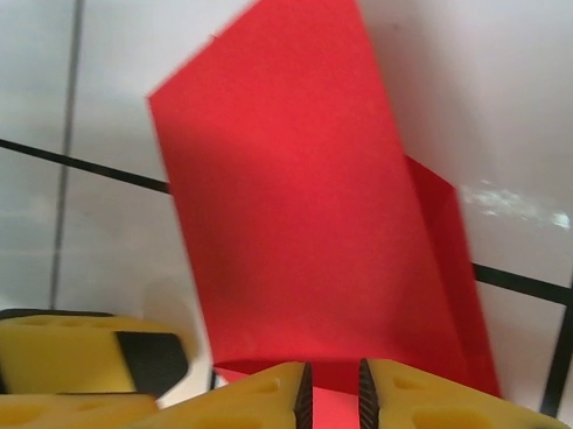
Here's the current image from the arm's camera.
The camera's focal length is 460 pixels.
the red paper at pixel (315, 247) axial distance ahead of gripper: 3.9 cm
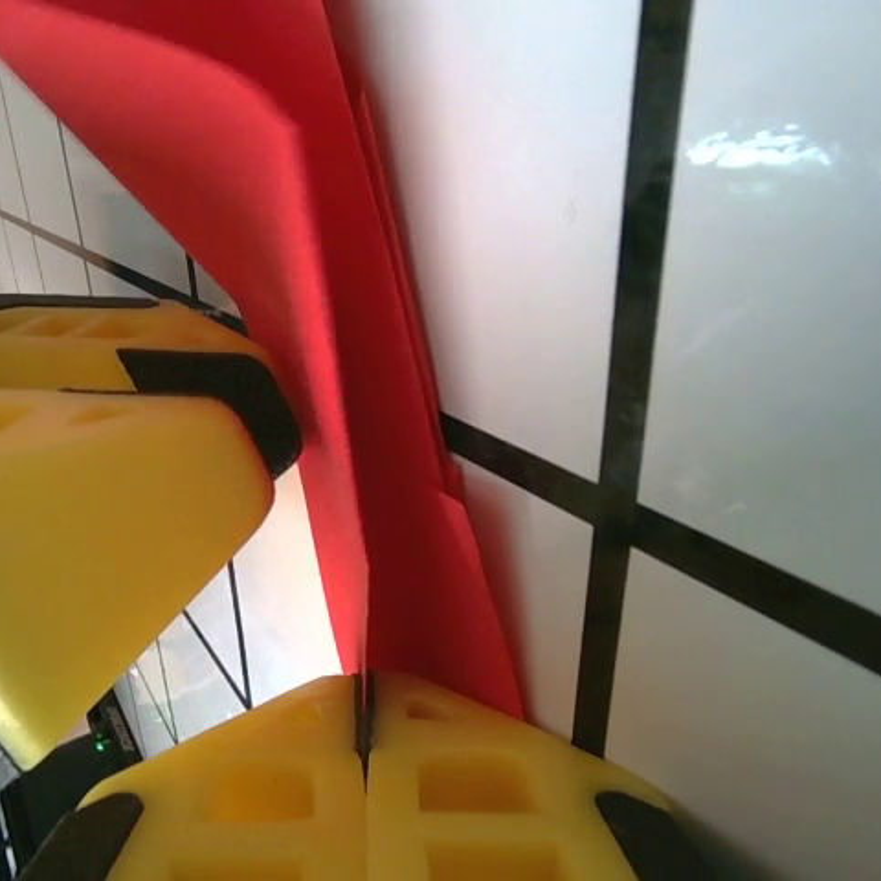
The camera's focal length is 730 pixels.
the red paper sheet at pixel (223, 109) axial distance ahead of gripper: 1.2 cm
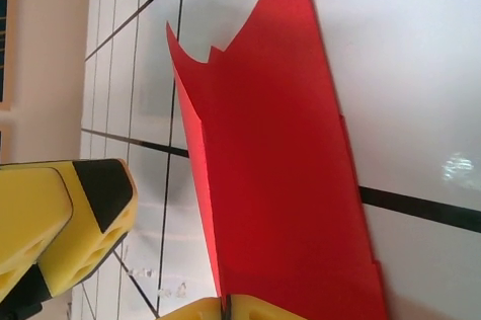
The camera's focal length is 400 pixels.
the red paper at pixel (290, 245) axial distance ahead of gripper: 2.7 cm
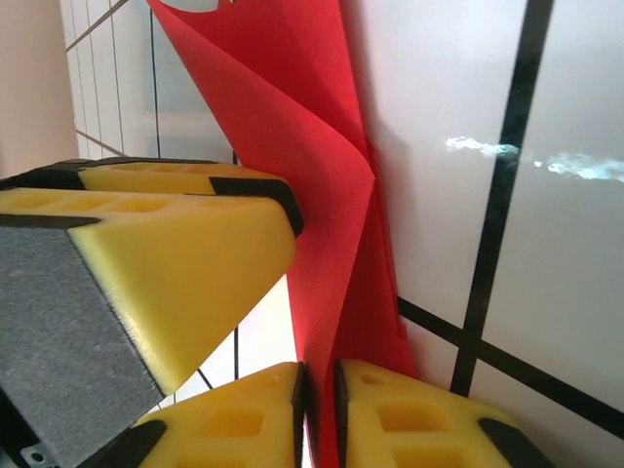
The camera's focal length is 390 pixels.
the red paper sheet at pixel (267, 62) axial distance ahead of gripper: 4.5 cm
